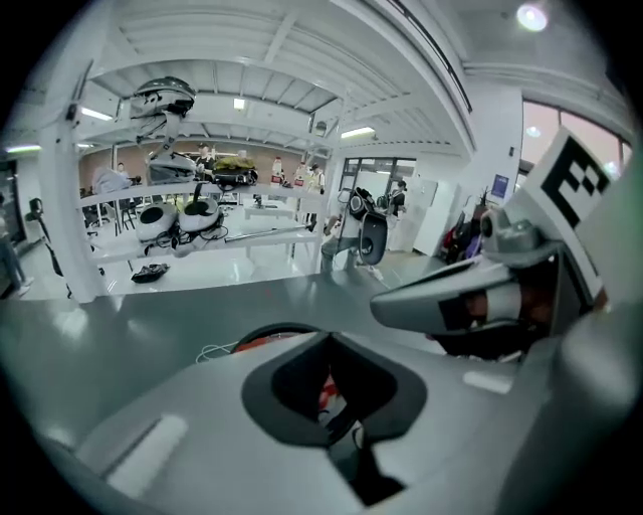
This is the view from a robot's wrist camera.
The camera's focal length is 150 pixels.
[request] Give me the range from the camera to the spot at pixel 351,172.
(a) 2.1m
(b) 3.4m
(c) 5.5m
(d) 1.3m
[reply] c
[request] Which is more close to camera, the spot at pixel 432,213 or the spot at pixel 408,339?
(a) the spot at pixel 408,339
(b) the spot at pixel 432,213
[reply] a
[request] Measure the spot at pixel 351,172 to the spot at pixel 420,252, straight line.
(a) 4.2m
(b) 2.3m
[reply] a
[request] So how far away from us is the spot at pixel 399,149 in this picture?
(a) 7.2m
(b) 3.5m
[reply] b
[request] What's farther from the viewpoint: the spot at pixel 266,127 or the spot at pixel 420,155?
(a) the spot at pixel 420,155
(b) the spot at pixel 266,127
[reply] a
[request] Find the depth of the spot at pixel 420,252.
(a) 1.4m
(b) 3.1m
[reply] b
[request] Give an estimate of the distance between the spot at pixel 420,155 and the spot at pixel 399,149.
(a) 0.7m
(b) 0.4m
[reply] a
